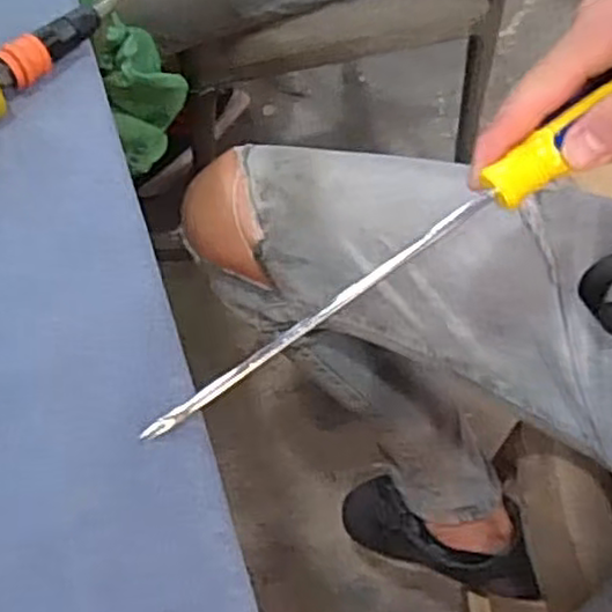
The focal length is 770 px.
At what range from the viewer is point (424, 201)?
1.700 feet

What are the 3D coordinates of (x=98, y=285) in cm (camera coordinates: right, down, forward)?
(-11.0, -1.2, 40.3)

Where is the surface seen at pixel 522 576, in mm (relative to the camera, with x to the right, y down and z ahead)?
(193, 239, 791)

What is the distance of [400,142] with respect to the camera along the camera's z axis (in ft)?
4.90

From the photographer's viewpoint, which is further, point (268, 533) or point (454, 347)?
point (268, 533)

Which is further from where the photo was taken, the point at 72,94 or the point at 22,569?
the point at 72,94

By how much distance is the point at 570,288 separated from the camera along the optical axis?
0.50 meters

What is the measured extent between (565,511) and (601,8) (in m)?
0.35

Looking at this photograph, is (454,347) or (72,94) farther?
(454,347)

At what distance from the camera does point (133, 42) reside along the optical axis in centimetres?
70.3

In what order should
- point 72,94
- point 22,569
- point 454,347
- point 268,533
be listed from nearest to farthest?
point 22,569 → point 72,94 → point 454,347 → point 268,533

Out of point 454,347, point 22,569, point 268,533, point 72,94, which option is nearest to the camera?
point 22,569

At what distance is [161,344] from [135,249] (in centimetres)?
5.9

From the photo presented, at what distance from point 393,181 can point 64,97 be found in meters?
0.23

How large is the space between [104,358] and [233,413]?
77.3 cm

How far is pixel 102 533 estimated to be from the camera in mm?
344

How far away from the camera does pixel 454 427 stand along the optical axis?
709mm

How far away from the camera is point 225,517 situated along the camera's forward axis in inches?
13.92

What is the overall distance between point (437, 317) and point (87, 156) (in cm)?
25.2

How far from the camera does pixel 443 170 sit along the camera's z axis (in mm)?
548

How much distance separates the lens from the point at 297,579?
1064 mm

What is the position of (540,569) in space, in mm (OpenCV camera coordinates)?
(155, 173, 588)

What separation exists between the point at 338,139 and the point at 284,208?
3.280ft
